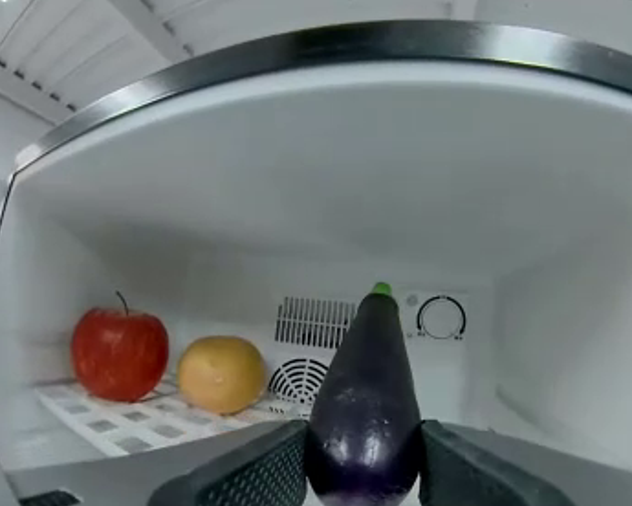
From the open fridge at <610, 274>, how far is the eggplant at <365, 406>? Approximately 4.5 inches.
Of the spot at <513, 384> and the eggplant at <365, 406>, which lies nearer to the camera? The eggplant at <365, 406>.
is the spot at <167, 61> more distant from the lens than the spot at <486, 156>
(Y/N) Y.
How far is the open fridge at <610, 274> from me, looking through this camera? Approximately 2.9 inches.
